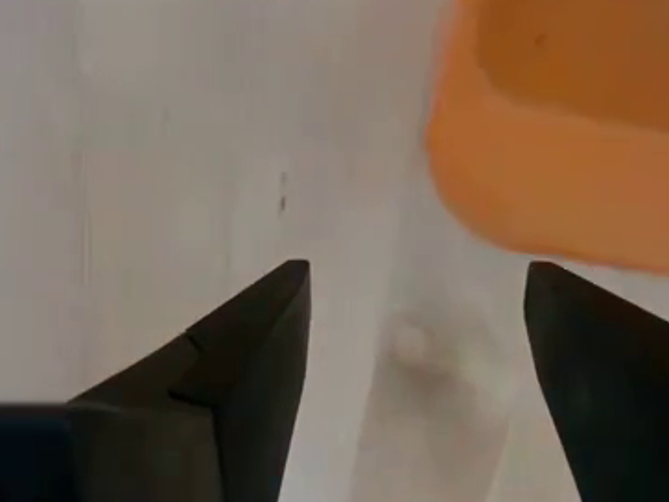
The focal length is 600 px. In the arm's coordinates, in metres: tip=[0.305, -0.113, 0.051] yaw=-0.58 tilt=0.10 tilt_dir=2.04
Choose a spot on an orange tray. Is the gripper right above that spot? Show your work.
Orange tray: at (629, 150)
Where the gripper would land: (419, 197)
Offset right in the image ≈ 0.056 m
Offset up in the image ≈ 0.015 m
Image right, in the arm's axes = (cos(yaw), sin(yaw)) = (cos(-0.58), sin(-0.58)) = (0.836, -0.548)
Image up, in the arm's axes = (-sin(yaw), cos(yaw)) = (0.548, 0.836)
Move = offset right × image right + offset up × image up = 0.056 × (0.836, -0.548) + 0.015 × (0.548, 0.836) = (0.055, -0.018) m
Target = tip + move = (0.305, -0.113) + (0.055, -0.018) = (0.360, -0.131) m
Distance to move = √(0.055² + (-0.018)²) = 0.058 m
Lined up (within 0.02 m)? 0.058 ≥ 0.02, so no
